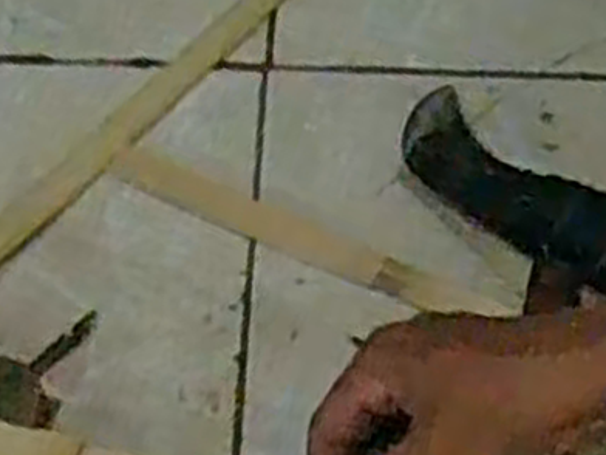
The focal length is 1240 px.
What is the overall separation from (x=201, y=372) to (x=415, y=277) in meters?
0.112

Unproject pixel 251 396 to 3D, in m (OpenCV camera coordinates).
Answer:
(-0.024, 0.078, 0.571)

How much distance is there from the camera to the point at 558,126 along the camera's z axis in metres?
0.644

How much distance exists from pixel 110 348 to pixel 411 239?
6.11 inches

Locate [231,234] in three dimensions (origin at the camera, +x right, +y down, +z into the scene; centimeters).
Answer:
(-3.5, 0.3, 61.3)

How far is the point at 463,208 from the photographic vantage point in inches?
24.42

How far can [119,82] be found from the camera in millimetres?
673

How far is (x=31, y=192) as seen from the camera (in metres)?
0.630

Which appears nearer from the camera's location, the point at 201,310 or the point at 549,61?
the point at 201,310

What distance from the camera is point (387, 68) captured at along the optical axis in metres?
0.678

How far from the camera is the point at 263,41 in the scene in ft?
2.240

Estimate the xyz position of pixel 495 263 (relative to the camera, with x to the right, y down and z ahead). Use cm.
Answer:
(9.4, 1.8, 60.0)

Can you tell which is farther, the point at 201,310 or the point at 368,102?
the point at 368,102

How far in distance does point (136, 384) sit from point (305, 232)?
11.2cm

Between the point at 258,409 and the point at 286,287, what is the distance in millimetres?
65

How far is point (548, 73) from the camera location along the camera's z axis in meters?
0.673

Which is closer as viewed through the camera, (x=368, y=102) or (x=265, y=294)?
(x=265, y=294)

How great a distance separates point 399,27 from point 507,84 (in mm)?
74

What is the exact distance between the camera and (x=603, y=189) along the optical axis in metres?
0.601

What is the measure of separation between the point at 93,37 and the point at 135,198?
0.389 feet

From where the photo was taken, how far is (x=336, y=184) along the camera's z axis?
63.5 centimetres
